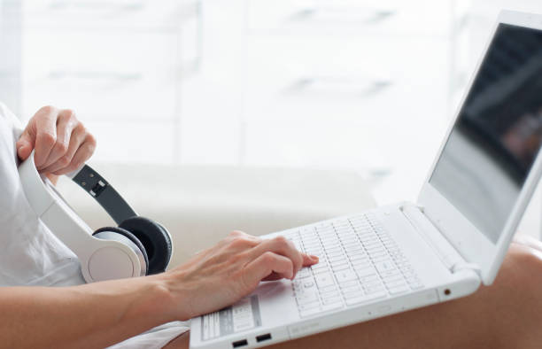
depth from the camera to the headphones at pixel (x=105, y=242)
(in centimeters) 100.8 centimeters
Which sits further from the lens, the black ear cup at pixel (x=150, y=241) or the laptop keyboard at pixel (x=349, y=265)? the black ear cup
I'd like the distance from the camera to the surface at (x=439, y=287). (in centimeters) 87.2 centimeters
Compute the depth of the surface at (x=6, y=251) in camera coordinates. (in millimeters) 1005 millimeters
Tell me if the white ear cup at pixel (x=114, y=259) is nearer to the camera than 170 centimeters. yes
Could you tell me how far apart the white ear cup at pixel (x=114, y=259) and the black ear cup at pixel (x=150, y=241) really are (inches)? 4.2 inches
